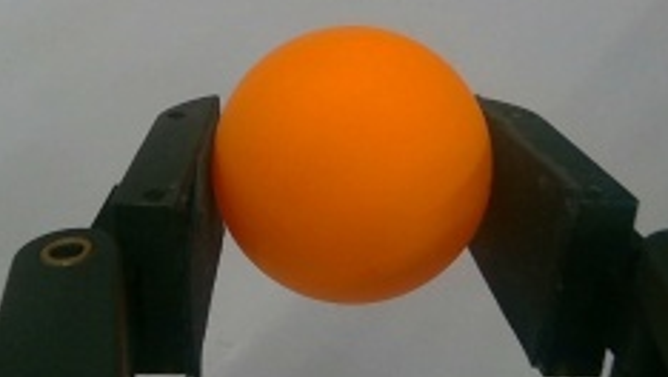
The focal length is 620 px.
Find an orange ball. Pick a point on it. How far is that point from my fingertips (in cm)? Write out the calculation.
Where the fingertips would meet: pixel (336, 175), depth ≈ 11.2 cm
Orange ball: pixel (352, 135), depth ≈ 8.2 cm
Ahead = object depth − fingertip depth = 8.2 − 11.2 = -3.0 cm
Right of the fingertips ≈ -0.1 cm
Down from the fingertips ≈ -0.7 cm
Straight-line distance = √(ahead² + right² + down²) = √((-3.0)² + (-0.1)² + (-0.7)²) = 3.1 cm
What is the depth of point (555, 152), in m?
0.082
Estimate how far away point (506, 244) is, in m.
0.088
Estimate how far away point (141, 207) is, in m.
0.074
